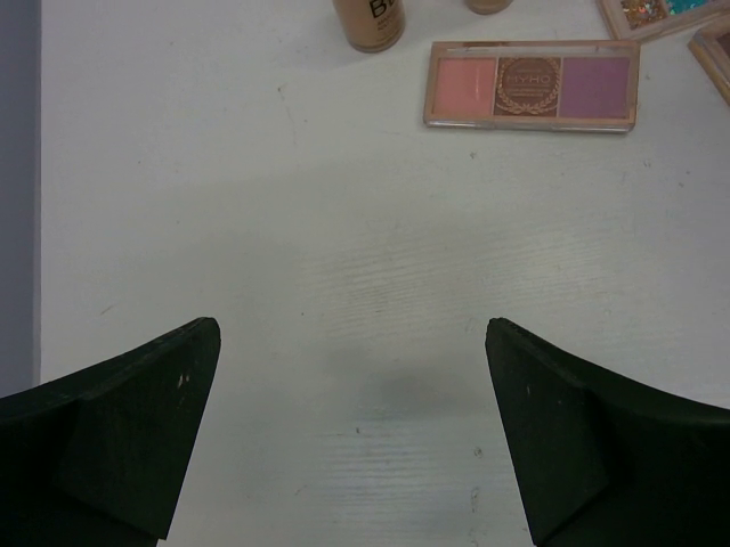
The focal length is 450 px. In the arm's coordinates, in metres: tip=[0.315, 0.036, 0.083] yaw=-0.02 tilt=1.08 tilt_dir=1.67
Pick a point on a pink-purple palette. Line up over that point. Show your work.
Pink-purple palette: pixel (530, 86)
Going straight down, the gripper lands at: (394, 339)
Gap right in the picture ≈ 0.076 m
Gap up in the picture ≈ 0.131 m
Picture right, in the arm's axes = (cos(yaw), sin(yaw)) = (cos(-0.02), sin(-0.02)) = (1.000, -0.020)
Picture up, in the arm's axes = (-sin(yaw), cos(yaw)) = (0.020, 1.000)
Move = gap right × picture right + gap up × picture up = 0.076 × (1.000, -0.020) + 0.131 × (0.020, 1.000) = (0.079, 0.129) m
Goal = tip + move = (0.315, 0.036) + (0.079, 0.129) = (0.394, 0.165) m
Length of the move = √(0.079² + 0.129²) = 0.151 m
Lined up before moving (within 0.02 m)? 0.151 ≥ 0.02, so no
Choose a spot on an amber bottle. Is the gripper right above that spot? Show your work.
Amber bottle: pixel (367, 23)
Going straight down, the gripper lands at: (394, 339)
Gap right in the picture ≈ -0.006 m
Gap up in the picture ≈ 0.165 m
Picture right, in the arm's axes = (cos(yaw), sin(yaw)) = (cos(-0.02), sin(-0.02)) = (1.000, -0.020)
Picture up, in the arm's axes = (-sin(yaw), cos(yaw)) = (0.020, 1.000)
Move = gap right × picture right + gap up × picture up = -0.006 × (1.000, -0.020) + 0.165 × (0.020, 1.000) = (-0.003, 0.165) m
Goal = tip + move = (0.315, 0.036) + (-0.003, 0.165) = (0.312, 0.201) m
Length of the move = √((-0.003)² + 0.165²) = 0.165 m
Lined up (within 0.02 m)? 0.165 ≥ 0.02, so no
